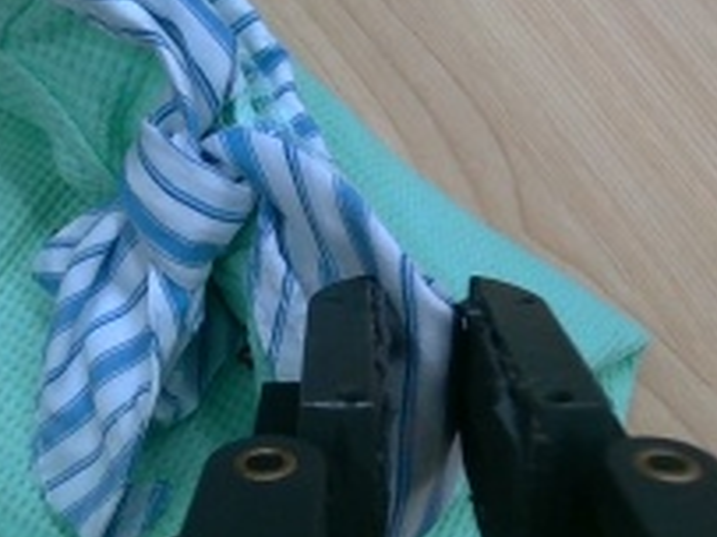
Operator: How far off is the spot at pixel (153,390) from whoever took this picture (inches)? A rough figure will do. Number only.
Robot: 4
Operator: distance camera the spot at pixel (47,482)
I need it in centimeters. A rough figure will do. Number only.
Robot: 12
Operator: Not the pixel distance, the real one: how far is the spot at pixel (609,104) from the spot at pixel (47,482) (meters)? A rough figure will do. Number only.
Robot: 0.18
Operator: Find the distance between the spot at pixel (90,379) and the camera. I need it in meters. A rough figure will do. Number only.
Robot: 0.11
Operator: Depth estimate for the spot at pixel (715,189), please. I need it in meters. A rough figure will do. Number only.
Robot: 0.22
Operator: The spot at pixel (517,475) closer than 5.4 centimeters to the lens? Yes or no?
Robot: no
